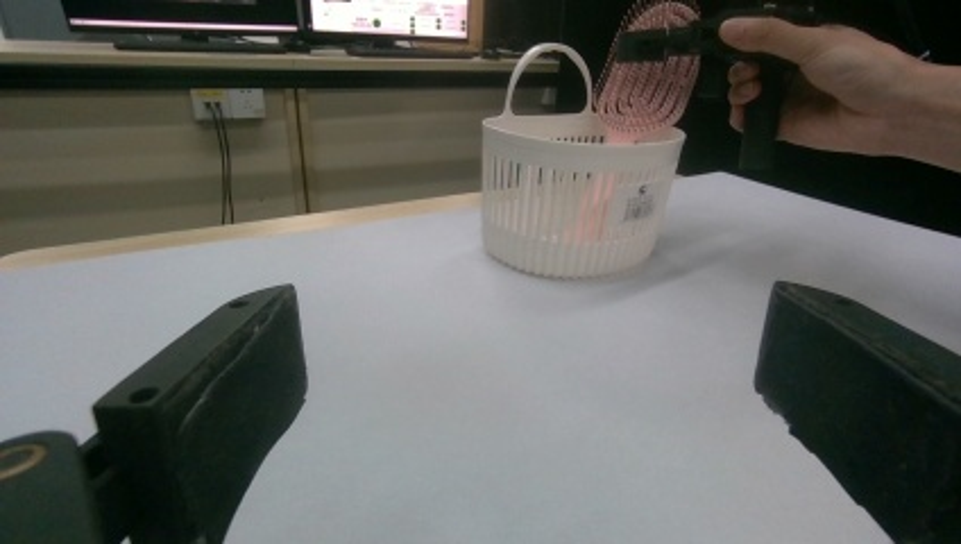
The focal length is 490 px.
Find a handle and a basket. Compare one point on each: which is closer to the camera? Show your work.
Handle: at (549, 48), depth ~ 37.8 cm
Basket: at (574, 191), depth ~ 32.6 cm
Comparison: 32.6 < 37.8
Closer to the camera: basket
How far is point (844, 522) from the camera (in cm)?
19.0
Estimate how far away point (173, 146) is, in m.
1.24
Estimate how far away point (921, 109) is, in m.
0.28
